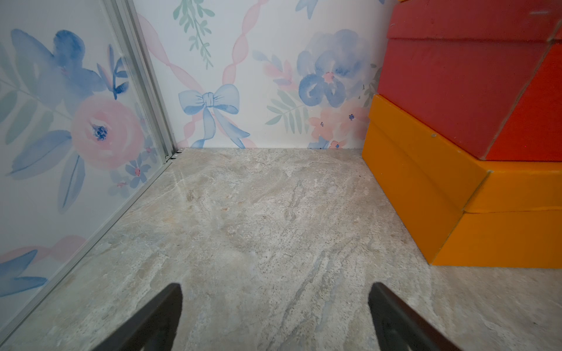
1. How far past the fingertips, in the pointing direction, is the orange shoebox located at (479, 212)?
80 millimeters.
2. How far apart sideways are the gripper tips and the orange shoebox located at (479, 212), and in what direction?
Right 179 millimeters.
